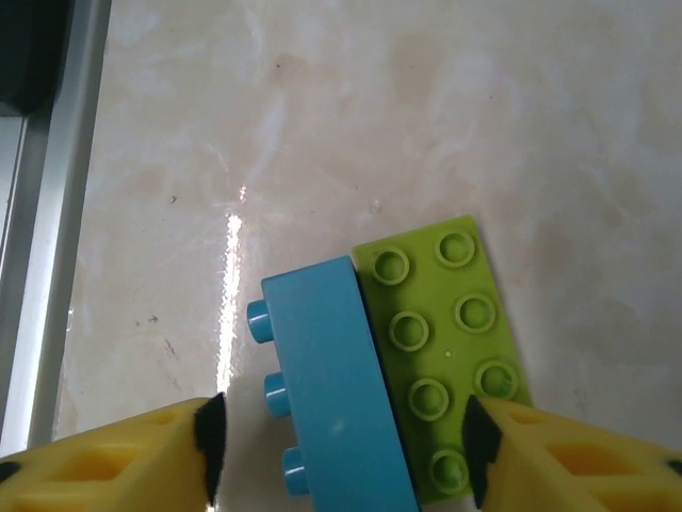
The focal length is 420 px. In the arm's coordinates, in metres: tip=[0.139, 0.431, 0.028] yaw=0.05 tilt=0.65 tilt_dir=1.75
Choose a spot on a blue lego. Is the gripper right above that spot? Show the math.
Blue lego: pixel (346, 463)
Spot straight below the gripper: (343, 419)
Offset right in the image ≈ 0.002 m
Offset up in the image ≈ -0.005 m
Image right, in the arm's axes = (cos(yaw), sin(yaw)) = (cos(0.05), sin(0.05)) = (0.999, 0.050)
Image up, in the arm's axes = (-sin(yaw), cos(yaw)) = (-0.050, 0.999)
Move = offset right × image right + offset up × image up = 0.002 × (0.999, 0.050) + (-0.005) × (-0.050, 0.999) = (0.002, -0.005) m
Goal = tip + move = (0.139, 0.431) + (0.002, -0.005) = (0.141, 0.426) m
Distance to move = √(0.002² + (-0.005)²) = 0.005 m
Lined up (within 0.02 m)? 0.005 < 0.02, so yes
